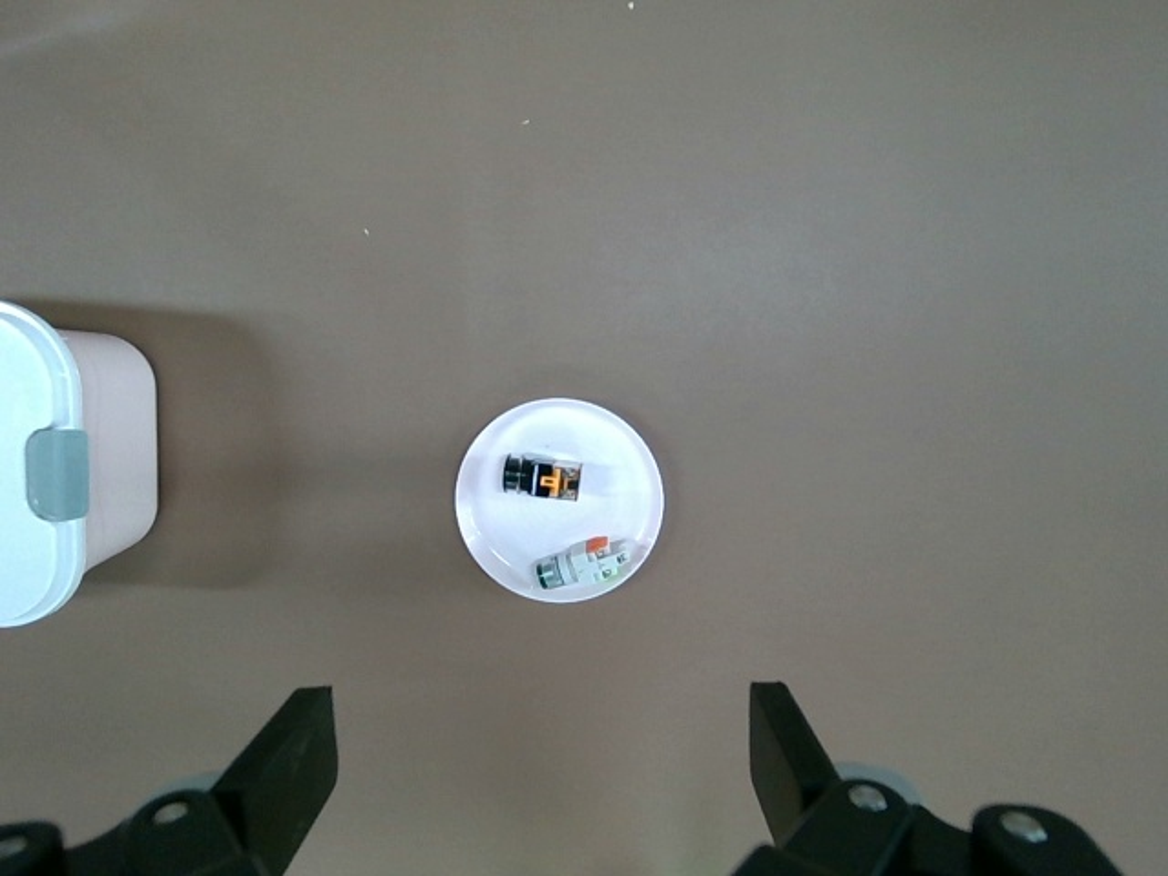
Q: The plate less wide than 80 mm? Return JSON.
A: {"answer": false}
